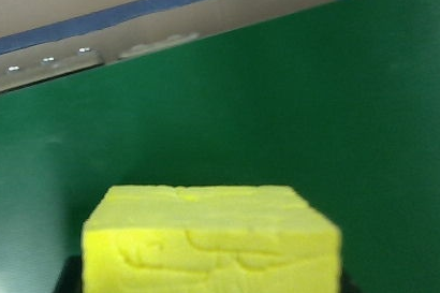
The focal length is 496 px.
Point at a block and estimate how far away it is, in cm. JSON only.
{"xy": [212, 272], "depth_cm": 12.6}
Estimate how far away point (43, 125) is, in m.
0.186
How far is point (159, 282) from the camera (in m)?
0.127
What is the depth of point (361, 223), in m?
0.187
